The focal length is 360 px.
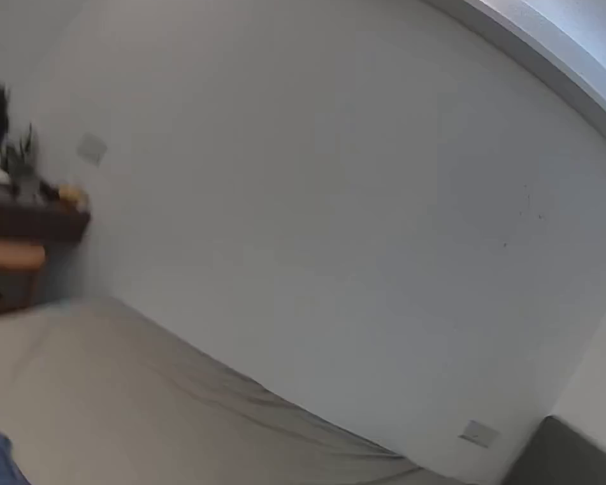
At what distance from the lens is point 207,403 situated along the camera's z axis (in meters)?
1.094

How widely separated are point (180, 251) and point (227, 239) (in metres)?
0.209

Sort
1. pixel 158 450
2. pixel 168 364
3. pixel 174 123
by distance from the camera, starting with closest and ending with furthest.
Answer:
pixel 158 450 → pixel 168 364 → pixel 174 123

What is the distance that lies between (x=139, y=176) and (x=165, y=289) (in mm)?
493

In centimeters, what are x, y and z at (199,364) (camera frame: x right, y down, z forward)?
(-41.6, 44.6, 132.3)

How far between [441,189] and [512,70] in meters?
0.731

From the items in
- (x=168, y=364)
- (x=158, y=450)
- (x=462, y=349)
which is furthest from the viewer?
(x=462, y=349)

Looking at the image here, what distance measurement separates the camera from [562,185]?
135.7 centimetres

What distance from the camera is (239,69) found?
149.4 cm

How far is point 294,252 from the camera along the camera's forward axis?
1.430 m

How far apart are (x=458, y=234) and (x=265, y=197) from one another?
0.789 metres

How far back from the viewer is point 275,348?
4.640 ft

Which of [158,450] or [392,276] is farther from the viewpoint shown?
[392,276]

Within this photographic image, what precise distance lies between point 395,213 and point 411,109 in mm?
459

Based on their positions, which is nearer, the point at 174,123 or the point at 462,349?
the point at 462,349

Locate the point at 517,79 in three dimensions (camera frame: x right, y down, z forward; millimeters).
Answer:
(926, -818, 1406)

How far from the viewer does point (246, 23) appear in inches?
59.30

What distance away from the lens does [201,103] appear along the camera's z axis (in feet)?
4.918

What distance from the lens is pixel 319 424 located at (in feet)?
4.315

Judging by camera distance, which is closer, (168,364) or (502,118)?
(168,364)

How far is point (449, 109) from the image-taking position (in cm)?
141.7

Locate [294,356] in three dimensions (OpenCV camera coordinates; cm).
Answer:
(-4.5, 45.0, 140.6)

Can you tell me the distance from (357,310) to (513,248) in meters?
0.723
